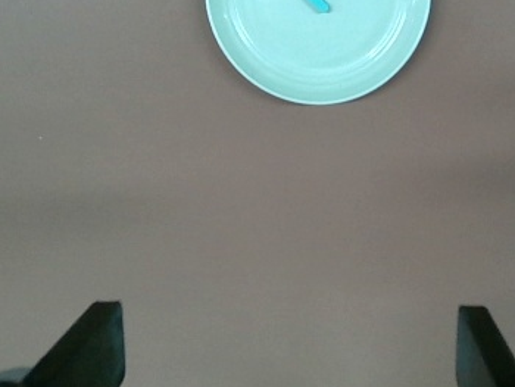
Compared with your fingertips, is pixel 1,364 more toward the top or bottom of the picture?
bottom
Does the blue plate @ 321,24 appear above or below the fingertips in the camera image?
above
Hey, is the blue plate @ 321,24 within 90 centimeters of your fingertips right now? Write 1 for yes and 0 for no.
1
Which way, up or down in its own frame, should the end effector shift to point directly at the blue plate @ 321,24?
up
